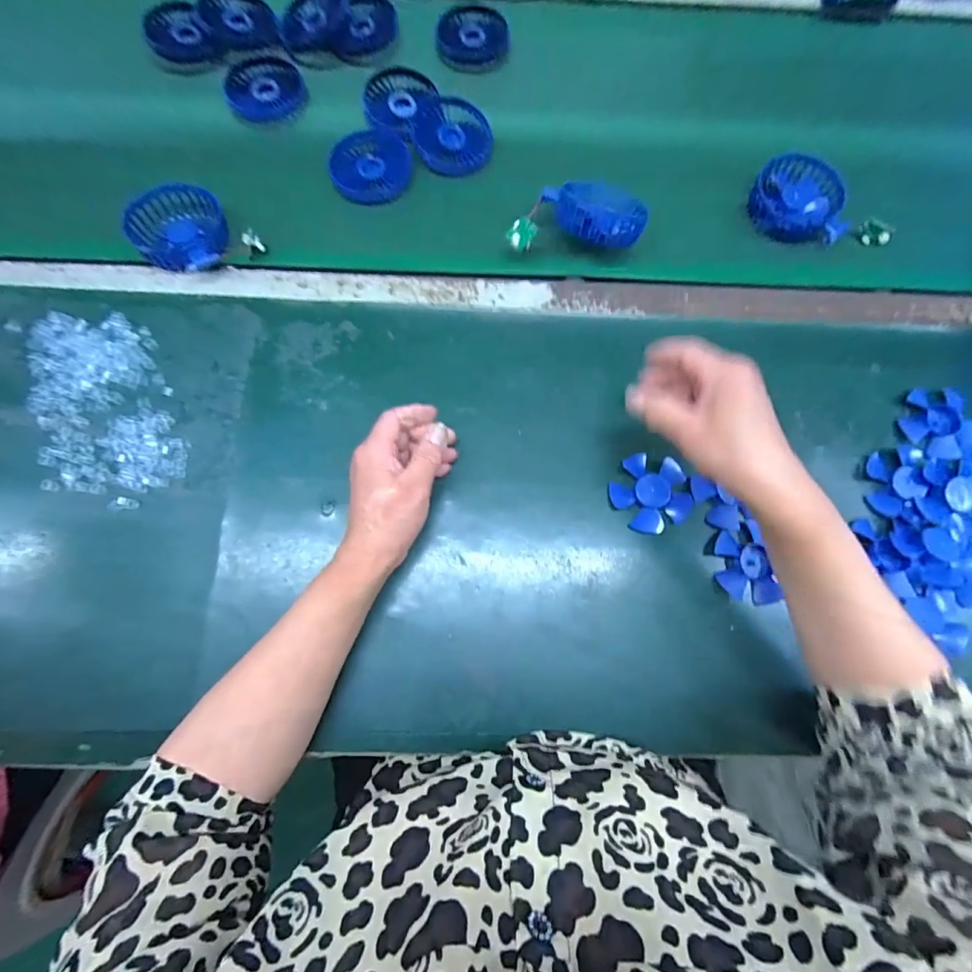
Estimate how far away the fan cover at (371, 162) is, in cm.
51.2
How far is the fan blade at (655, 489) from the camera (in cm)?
42.9
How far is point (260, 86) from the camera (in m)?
0.524
